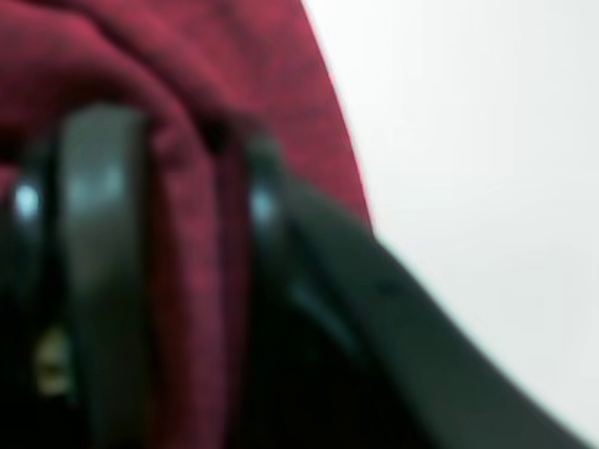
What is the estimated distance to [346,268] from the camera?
0.285ft

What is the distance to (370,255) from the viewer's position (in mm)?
90

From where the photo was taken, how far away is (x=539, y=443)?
6.6 centimetres

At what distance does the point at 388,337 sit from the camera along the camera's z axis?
7.7cm

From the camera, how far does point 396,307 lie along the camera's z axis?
8.2 centimetres

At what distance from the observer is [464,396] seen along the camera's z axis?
0.231 feet

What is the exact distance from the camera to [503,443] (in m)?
0.065
